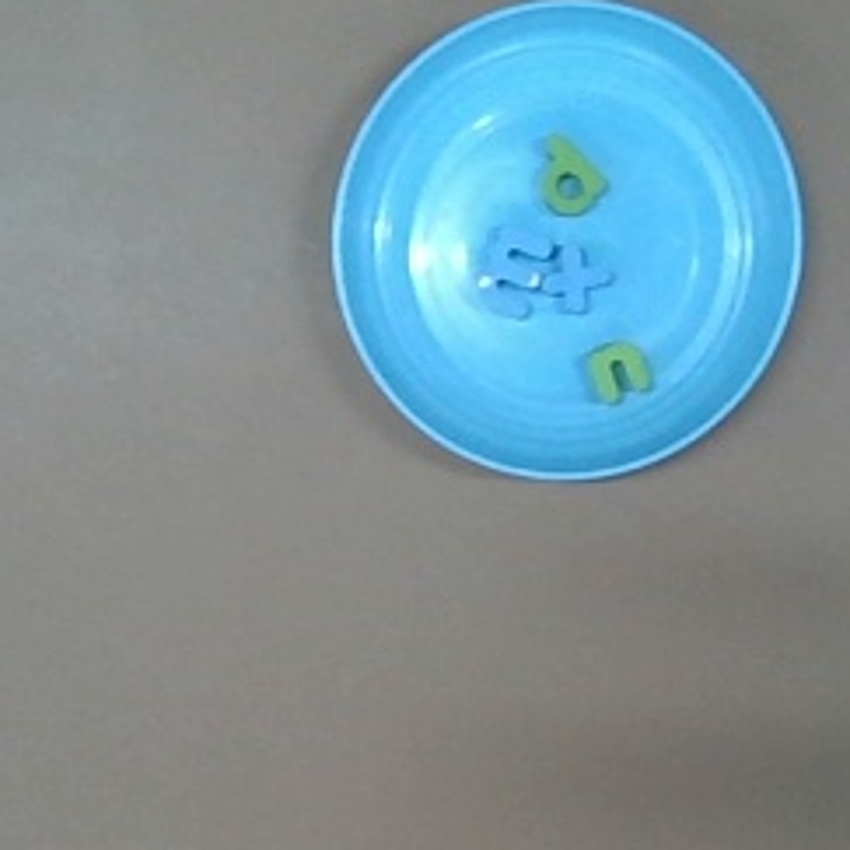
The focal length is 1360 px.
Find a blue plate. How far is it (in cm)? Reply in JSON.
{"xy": [564, 201], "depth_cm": 58.9}
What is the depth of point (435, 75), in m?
0.572
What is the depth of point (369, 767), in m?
0.641
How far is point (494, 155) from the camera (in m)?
0.587
